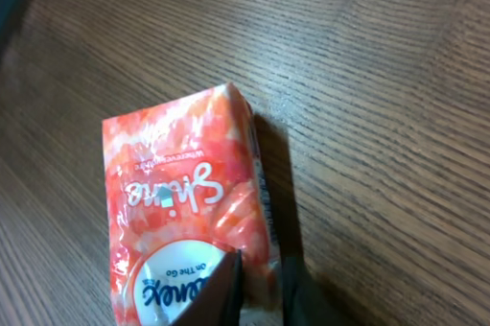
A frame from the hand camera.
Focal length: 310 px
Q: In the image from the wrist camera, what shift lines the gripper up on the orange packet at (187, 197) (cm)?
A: 2 cm left; 2 cm up
